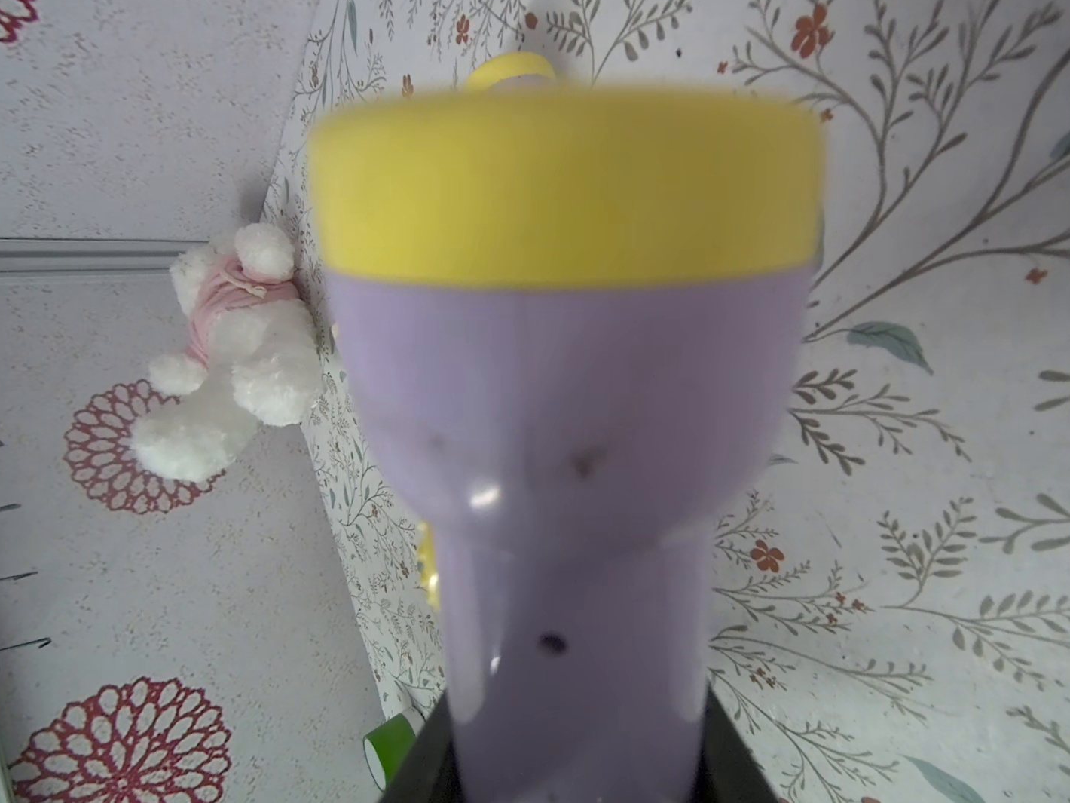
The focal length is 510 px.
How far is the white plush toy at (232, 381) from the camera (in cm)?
49.8
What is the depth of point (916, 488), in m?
0.173
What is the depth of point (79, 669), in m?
0.585
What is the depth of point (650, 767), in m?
0.069
